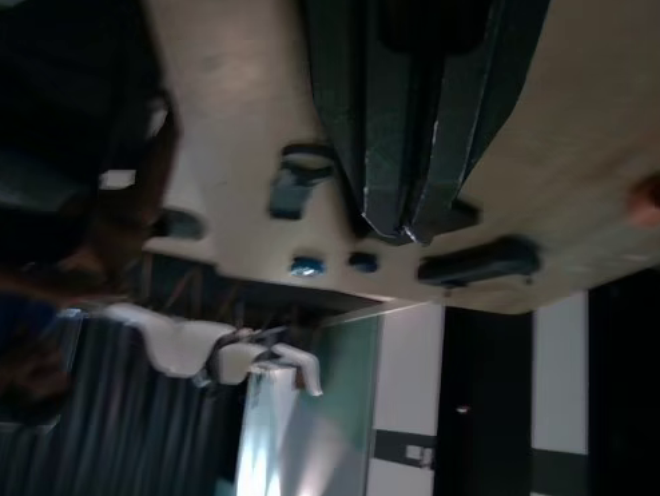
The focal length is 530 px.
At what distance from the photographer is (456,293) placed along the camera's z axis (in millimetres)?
1054

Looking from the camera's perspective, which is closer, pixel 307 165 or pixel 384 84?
pixel 384 84

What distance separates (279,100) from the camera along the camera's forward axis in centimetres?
48.9

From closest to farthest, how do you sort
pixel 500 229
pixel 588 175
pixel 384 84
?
pixel 384 84 < pixel 588 175 < pixel 500 229

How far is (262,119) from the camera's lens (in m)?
0.522

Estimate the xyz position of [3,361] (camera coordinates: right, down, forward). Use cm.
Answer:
(-74.2, 25.9, 123.0)

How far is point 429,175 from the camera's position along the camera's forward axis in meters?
0.087

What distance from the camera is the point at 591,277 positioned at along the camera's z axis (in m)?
0.877

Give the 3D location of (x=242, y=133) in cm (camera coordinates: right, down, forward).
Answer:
(-8.8, -11.4, 55.1)

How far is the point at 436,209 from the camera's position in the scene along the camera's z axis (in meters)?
0.096

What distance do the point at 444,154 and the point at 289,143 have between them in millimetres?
488

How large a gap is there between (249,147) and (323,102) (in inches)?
20.25

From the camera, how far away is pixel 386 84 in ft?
0.238

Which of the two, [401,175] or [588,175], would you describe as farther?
[588,175]

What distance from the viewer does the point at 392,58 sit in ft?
0.228

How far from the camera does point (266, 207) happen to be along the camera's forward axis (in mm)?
732

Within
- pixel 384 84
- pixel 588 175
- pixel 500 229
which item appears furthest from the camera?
pixel 500 229

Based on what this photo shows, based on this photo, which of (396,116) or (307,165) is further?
(307,165)

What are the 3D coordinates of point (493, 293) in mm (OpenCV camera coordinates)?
(317, 89, 1026)

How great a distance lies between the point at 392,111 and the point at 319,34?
0.014 metres

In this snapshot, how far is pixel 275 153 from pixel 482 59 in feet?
1.711

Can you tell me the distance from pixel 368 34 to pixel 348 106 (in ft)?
0.036

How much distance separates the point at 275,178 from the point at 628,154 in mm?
373
